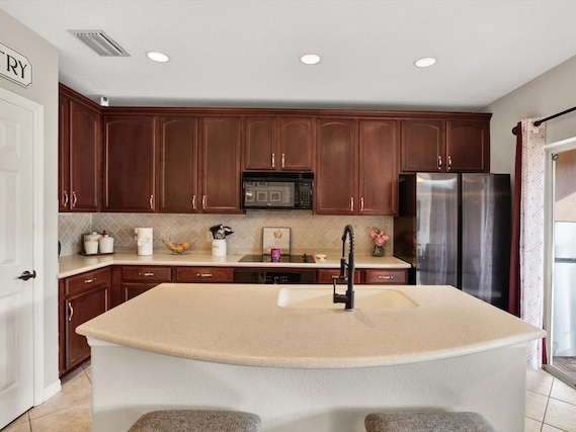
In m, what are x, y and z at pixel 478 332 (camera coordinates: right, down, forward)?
(0.70, 0.43, 1.17)

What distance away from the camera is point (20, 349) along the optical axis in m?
2.16

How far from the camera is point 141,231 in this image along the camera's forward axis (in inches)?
137

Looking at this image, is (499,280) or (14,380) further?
(499,280)

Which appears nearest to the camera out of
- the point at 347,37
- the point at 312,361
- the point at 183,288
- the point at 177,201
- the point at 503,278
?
the point at 312,361

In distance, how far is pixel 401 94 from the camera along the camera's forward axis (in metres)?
3.15

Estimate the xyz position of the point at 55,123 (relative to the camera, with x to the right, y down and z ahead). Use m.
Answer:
(-1.67, -0.66, 2.40)

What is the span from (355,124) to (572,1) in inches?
73.9

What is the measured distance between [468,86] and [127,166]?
11.2 feet

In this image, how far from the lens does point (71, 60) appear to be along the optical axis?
259cm

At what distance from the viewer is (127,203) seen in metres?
3.45

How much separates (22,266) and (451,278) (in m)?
3.27

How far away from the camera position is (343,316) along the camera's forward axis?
1.35 metres

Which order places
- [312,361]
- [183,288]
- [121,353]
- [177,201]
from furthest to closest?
1. [177,201]
2. [183,288]
3. [121,353]
4. [312,361]

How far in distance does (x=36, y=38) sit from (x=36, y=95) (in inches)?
14.7

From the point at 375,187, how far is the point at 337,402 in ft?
8.08

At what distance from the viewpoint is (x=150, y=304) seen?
1534 millimetres

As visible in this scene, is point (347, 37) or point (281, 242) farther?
point (281, 242)

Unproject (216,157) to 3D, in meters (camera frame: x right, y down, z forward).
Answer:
(-0.75, -0.61, 3.43)

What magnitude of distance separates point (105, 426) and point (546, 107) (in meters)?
3.57

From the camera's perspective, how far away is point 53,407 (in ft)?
7.44

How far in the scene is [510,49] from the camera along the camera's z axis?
224cm

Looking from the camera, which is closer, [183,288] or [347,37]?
[183,288]
